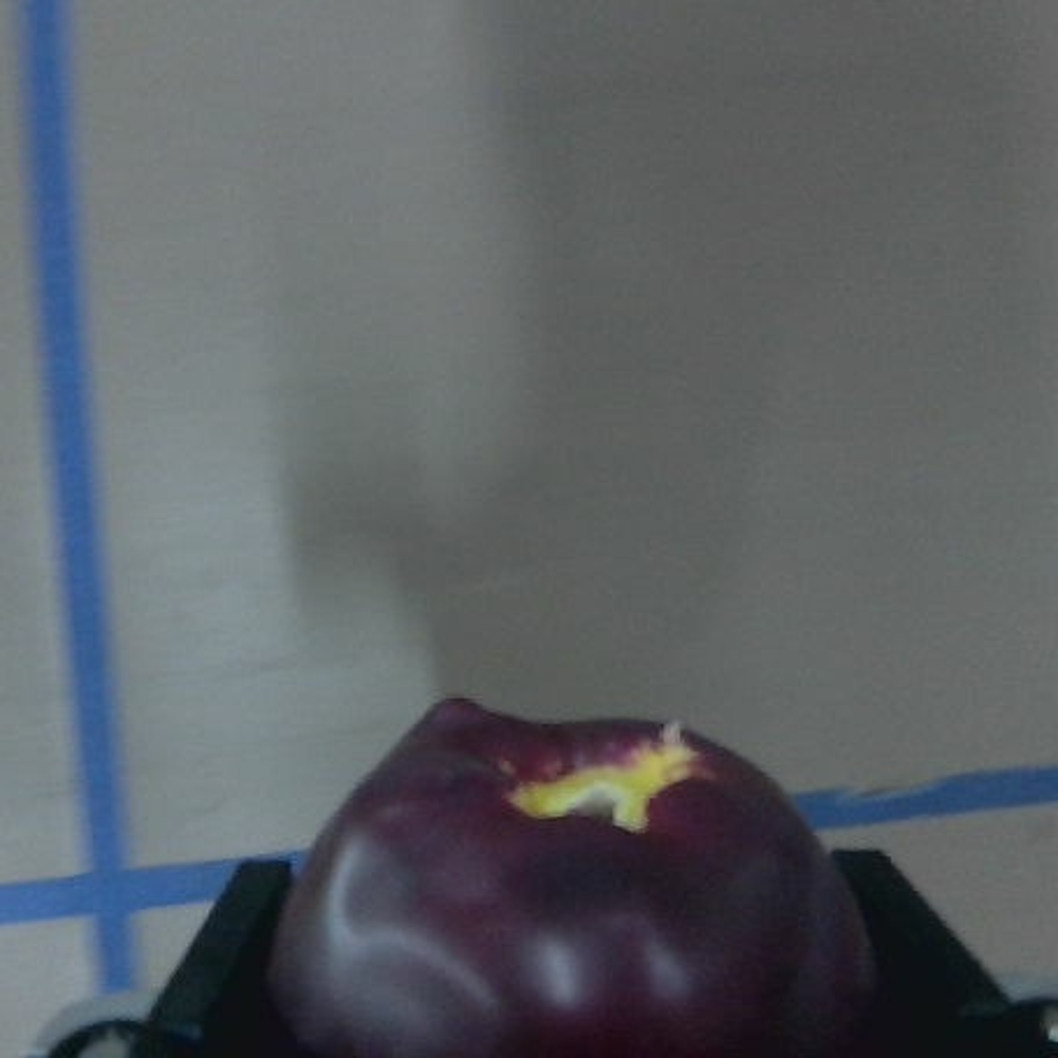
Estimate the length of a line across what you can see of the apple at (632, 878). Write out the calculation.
Actual span ≈ 6.7 cm
Opposite edges: (298, 878), (841, 878)
Apparent span = 841 - 298 = 543 px
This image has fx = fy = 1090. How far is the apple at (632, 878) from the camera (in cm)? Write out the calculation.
Distance = focal length · actual span / apparent span = 1090 · 6.7 / 543 = 13.4 cm
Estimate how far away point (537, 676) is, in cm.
25.5
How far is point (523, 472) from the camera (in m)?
0.245
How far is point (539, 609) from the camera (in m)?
0.251
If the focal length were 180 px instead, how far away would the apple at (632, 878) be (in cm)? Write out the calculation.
Distance = focal length · actual span / apparent span = 180 · 6.7 / 543 = 2.2 cm
